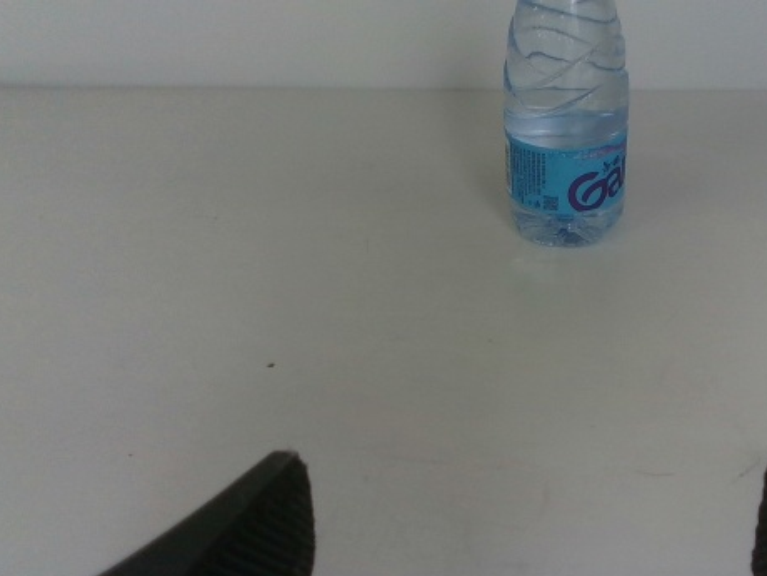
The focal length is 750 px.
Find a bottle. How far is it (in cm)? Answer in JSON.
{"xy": [566, 65], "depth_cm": 37.5}
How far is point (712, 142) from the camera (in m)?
0.523
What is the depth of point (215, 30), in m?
0.626
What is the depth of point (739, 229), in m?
0.432
